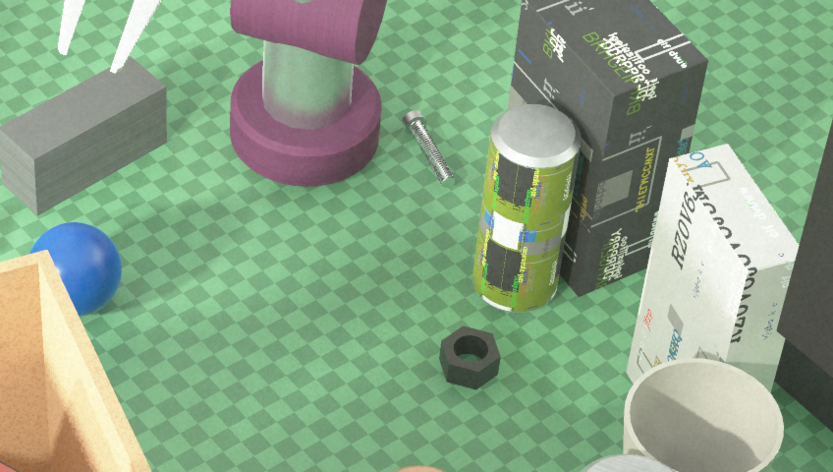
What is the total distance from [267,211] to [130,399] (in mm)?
175

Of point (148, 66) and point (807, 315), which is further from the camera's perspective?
point (148, 66)

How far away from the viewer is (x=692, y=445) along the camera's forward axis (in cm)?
139.1

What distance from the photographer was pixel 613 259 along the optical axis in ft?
4.996

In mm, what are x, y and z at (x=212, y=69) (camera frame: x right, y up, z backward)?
(-136, 111, -1651)

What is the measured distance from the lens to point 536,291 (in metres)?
1.503

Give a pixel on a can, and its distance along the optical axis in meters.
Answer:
(526, 206), 1.446 meters

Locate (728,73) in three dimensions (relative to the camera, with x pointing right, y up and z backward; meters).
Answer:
(0.213, 0.111, -1.684)

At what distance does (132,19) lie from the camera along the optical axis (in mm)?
1125

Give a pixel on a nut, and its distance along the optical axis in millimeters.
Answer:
(472, 346), 1488 millimeters

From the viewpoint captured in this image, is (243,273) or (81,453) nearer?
(81,453)

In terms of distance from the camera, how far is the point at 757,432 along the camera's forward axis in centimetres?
135.2

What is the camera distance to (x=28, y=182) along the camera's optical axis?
153.2 cm

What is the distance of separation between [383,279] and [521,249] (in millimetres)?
103

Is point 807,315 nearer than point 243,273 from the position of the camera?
Yes

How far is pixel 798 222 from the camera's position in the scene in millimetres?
1590

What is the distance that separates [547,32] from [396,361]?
217mm

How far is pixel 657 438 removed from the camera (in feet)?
4.536

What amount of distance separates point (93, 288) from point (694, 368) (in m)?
0.361
